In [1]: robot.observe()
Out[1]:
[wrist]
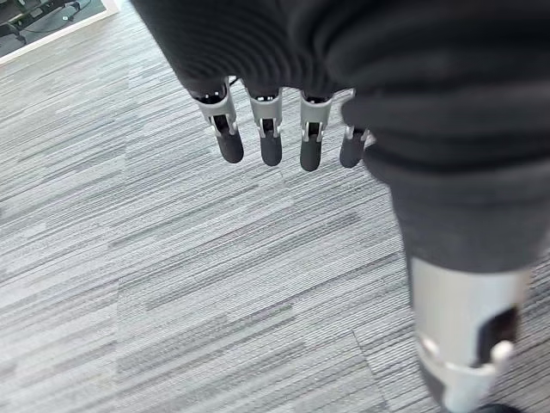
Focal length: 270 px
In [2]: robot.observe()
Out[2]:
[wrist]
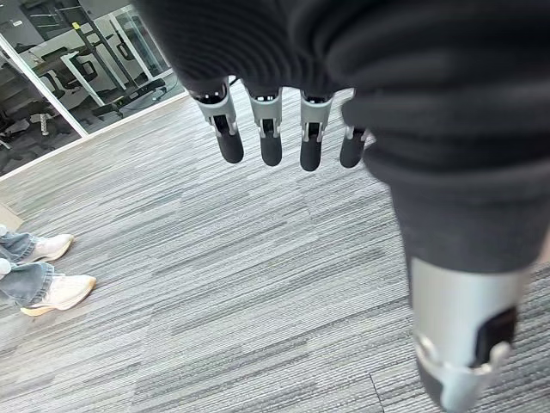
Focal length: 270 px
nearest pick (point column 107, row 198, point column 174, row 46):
Point column 174, row 46
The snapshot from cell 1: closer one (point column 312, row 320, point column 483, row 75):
Point column 483, row 75
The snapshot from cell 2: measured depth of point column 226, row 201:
86.4 cm
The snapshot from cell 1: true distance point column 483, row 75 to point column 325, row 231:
48.7 cm
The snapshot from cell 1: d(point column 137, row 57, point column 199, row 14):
142.1 cm
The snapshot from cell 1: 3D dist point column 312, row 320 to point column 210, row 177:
43.7 cm
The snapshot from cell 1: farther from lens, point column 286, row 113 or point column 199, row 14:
Point column 286, row 113
